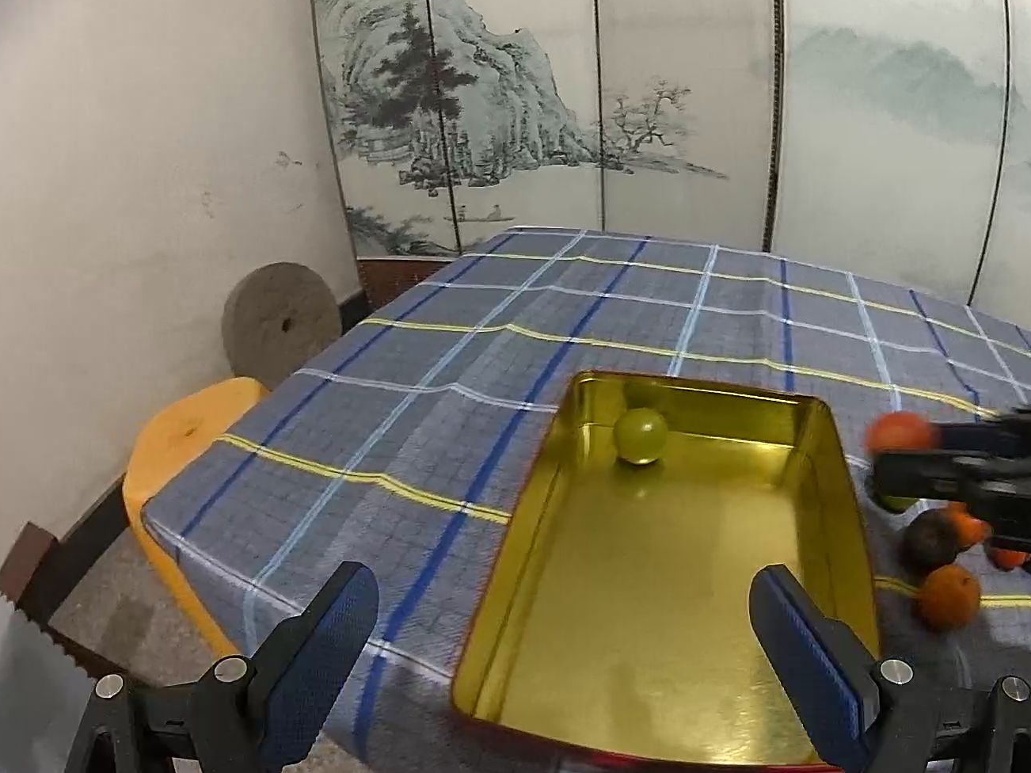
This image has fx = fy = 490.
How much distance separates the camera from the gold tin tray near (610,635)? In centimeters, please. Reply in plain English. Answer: The z-distance from the camera to the gold tin tray near (610,635) is 23.0 centimeters.
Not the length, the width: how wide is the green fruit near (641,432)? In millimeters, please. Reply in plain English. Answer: A gripper closing on the green fruit near (641,432) needs an opening of about 34 millimeters.
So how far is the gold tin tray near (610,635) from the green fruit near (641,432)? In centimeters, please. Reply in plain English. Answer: The real-world distance between the gold tin tray near (610,635) and the green fruit near (641,432) is approximately 13.0 centimeters.
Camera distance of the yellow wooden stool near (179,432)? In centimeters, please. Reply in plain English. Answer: The distance between the lens and the yellow wooden stool near (179,432) is 64.1 centimeters.
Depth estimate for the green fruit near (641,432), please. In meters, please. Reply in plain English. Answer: The green fruit near (641,432) sits 0.306 meters from the camera.
